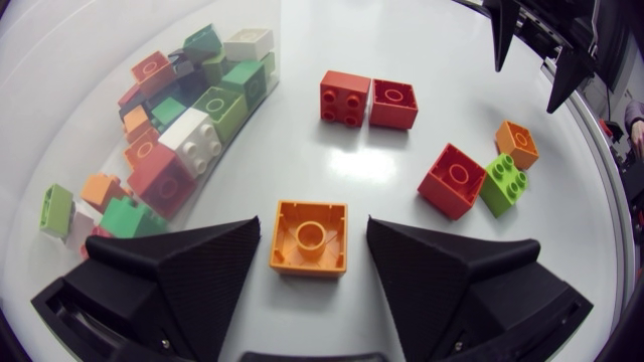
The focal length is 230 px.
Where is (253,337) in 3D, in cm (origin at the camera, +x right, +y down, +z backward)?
(-2.9, 8.4, -8.5)

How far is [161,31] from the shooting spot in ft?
0.21

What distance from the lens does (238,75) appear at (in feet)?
0.45

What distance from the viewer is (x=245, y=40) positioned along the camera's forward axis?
12.6 cm

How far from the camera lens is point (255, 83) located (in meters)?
0.16

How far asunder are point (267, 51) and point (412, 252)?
0.16 meters

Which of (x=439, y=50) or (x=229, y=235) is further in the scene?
(x=439, y=50)

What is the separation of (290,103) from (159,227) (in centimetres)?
13.4

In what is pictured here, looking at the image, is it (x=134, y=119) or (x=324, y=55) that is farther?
(x=324, y=55)

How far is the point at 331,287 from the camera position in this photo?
0.10 metres

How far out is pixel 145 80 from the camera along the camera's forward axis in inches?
2.70

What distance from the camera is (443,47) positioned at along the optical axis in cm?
25.7

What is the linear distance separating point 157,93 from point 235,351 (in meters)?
0.13

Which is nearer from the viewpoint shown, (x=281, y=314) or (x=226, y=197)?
(x=281, y=314)

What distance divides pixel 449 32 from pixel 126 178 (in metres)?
0.47

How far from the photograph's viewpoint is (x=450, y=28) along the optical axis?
321mm

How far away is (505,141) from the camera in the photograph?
0.441 ft

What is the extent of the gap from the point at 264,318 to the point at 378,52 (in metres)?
0.27

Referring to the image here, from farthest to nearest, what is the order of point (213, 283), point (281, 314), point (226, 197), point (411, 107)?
point (411, 107) > point (226, 197) > point (281, 314) > point (213, 283)

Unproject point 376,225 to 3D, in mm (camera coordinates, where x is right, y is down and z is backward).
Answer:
(29, 28, -99)

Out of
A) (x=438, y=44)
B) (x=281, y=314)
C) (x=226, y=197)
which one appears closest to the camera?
(x=281, y=314)

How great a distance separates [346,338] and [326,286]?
3.0cm

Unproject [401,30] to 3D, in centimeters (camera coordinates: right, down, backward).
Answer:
(13.6, -20.4, -28.6)
